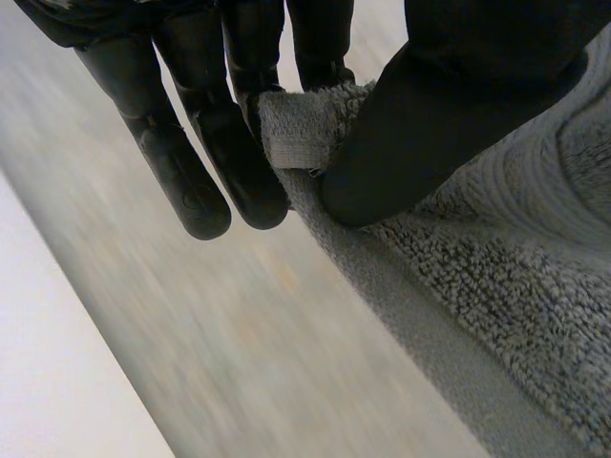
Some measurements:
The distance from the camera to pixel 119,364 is 0.543m.
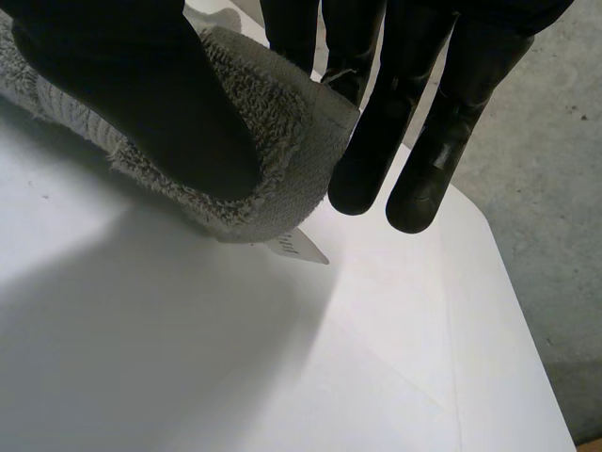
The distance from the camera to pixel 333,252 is 0.244m.
